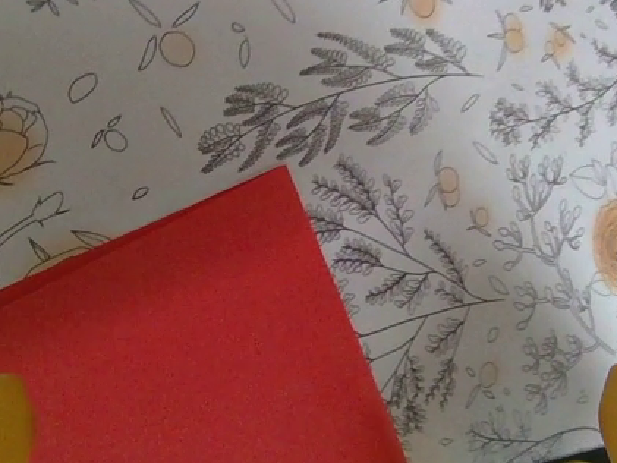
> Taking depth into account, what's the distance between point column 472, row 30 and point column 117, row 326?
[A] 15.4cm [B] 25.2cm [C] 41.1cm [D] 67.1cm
A
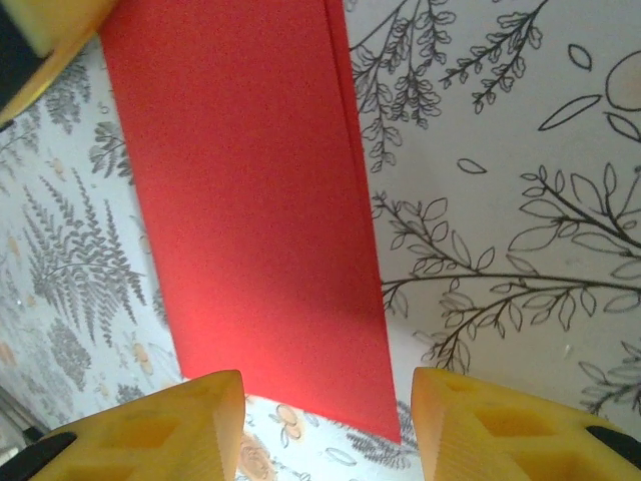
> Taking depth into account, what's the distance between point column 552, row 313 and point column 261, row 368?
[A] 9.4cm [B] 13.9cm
A
